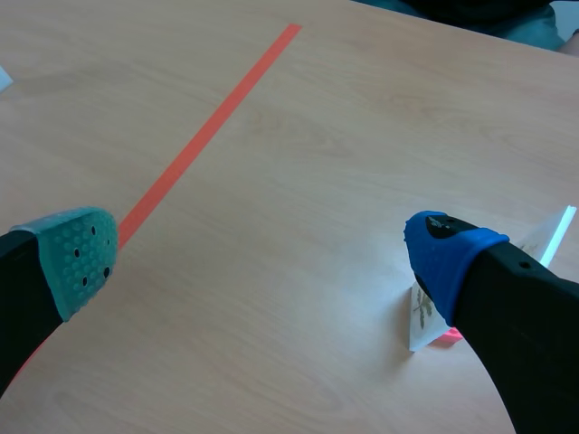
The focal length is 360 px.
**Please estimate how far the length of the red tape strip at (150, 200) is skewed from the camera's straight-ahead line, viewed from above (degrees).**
29

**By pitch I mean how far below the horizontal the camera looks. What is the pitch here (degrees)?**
60

